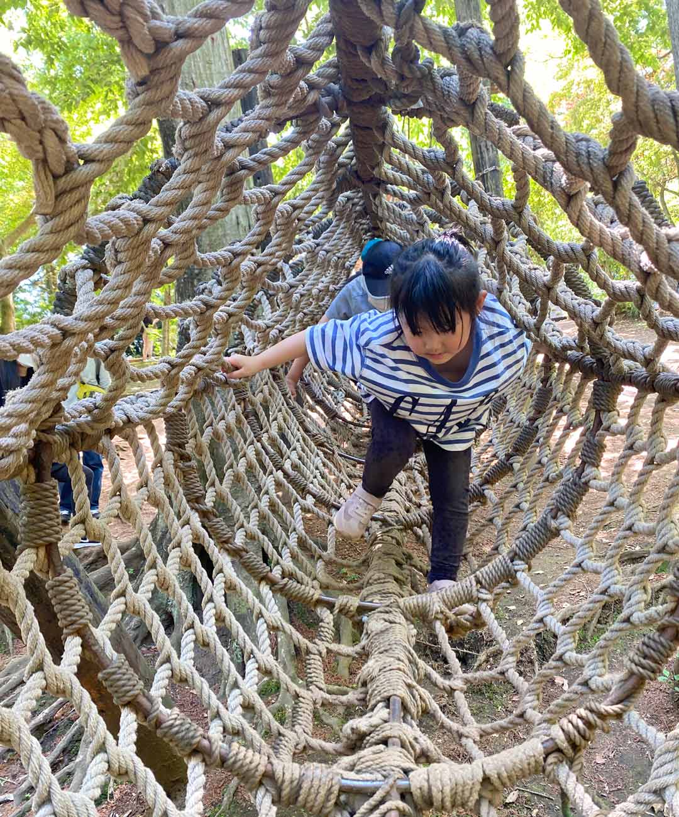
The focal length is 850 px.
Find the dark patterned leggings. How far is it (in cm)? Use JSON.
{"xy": [441, 484], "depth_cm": 218.0}
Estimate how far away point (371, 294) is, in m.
2.85
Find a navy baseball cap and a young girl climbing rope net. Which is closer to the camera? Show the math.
Navy baseball cap: at (378, 266), depth ~ 280.1 cm
Young girl climbing rope net: at (417, 383), depth ~ 197.9 cm
Comparison: 197.9 < 280.1
Closer to the camera: young girl climbing rope net
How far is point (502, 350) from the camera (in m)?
1.99
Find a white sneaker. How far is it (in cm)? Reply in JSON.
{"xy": [355, 514], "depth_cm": 220.8}
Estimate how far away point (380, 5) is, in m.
1.61
